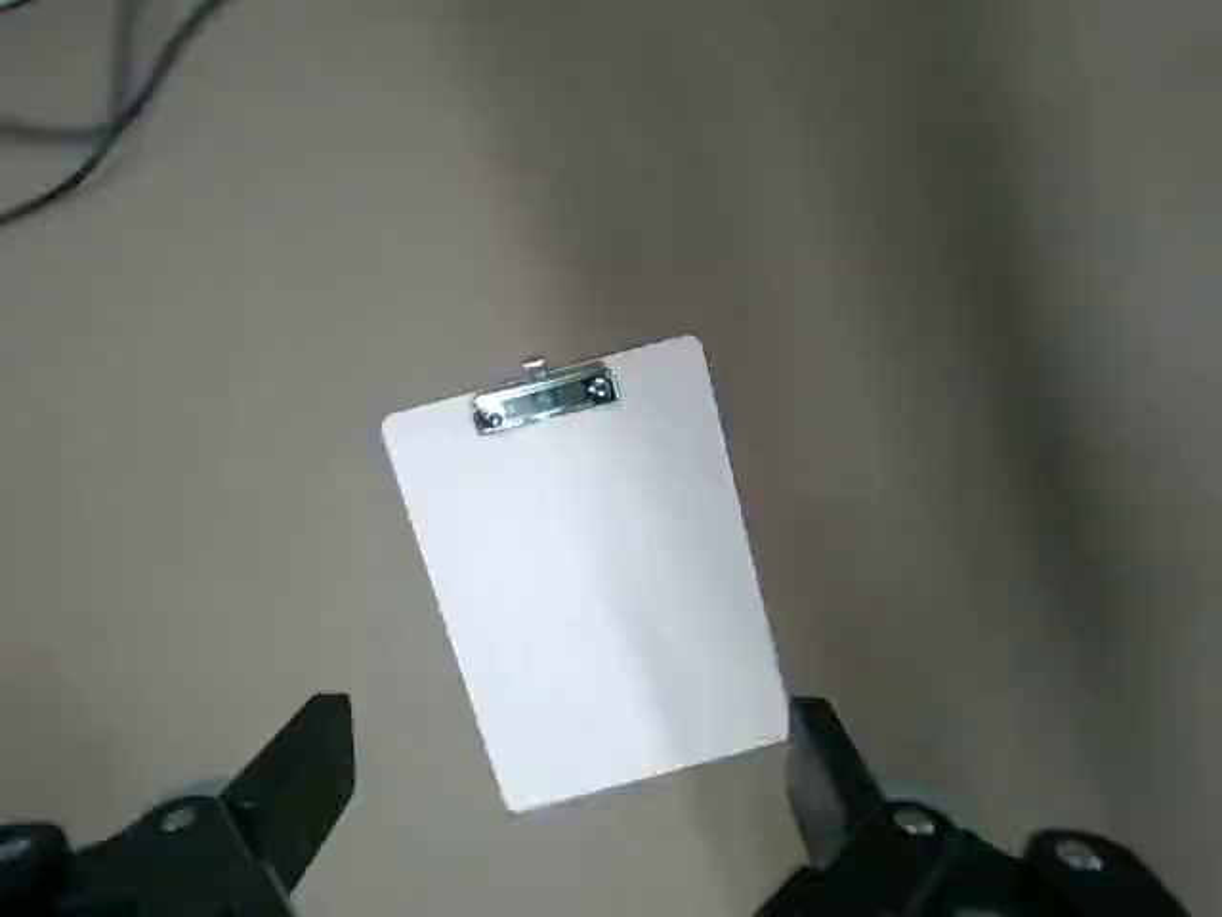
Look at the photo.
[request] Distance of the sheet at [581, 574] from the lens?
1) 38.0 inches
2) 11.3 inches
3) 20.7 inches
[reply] 3
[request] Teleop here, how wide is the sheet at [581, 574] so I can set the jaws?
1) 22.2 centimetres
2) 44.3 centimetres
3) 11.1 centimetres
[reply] 1
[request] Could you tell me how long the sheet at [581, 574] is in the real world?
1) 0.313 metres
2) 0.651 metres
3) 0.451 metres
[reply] 1
